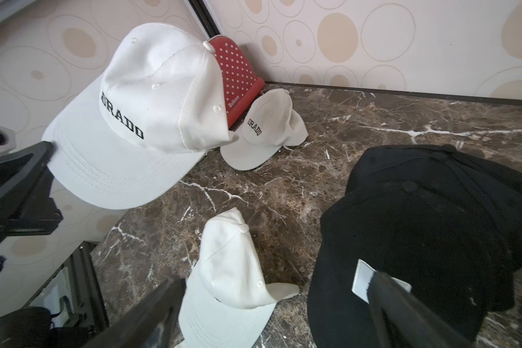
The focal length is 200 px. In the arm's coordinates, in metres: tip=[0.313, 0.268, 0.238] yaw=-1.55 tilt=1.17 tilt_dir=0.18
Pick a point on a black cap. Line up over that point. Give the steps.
Black cap: pixel (393, 225)
Going straight down, the gripper lands at: (335, 318)
Error right in the image ≈ 0.080 m
Error up in the image ≈ 0.064 m
Image right, in the arm's axes = (cos(yaw), sin(yaw)) = (cos(-1.55), sin(-1.55)) = (0.021, -1.000)
Image up, in the arm's axes = (-sin(yaw), cos(yaw)) = (1.000, 0.021)
Move = error right · image right + error up · image up = 0.080 · (0.021, -1.000) + 0.064 · (1.000, 0.021) = (0.066, -0.079) m
Goal = tip + move = (0.313, 0.268) + (0.066, -0.079) = (0.379, 0.189) m
Distance to move = √(0.066² + (-0.079)²) = 0.103 m
Lined up to begin with (within 0.02 m)? 0.103 ≥ 0.02, so no
